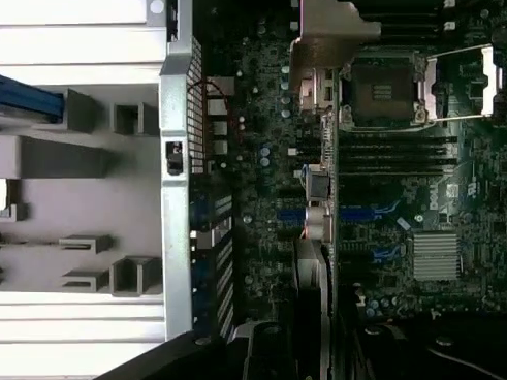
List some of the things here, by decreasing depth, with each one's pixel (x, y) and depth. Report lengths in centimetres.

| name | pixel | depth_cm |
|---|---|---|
| black memory slot | [377, 160] | 38.9 |
| black memory slot | [352, 150] | 38.9 |
| black memory slot | [390, 137] | 38.9 |
| silver heatsink | [436, 256] | 38.8 |
| metal CPU socket | [380, 92] | 38.7 |

